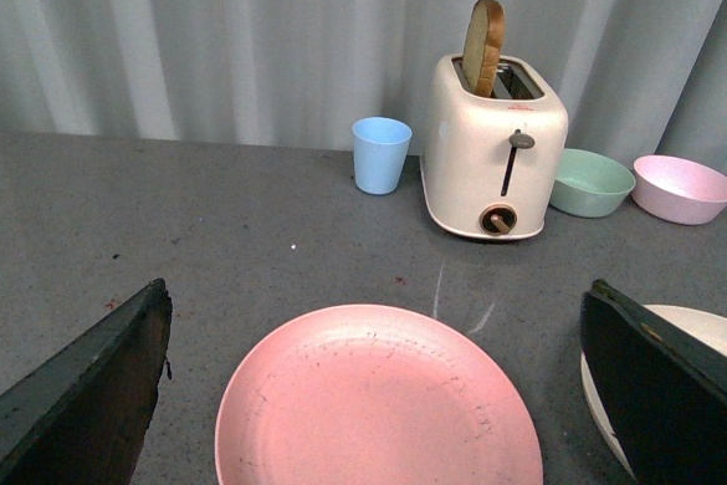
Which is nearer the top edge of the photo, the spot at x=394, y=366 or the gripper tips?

the gripper tips

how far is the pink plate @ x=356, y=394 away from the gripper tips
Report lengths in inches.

13.0

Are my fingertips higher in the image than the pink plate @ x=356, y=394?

yes

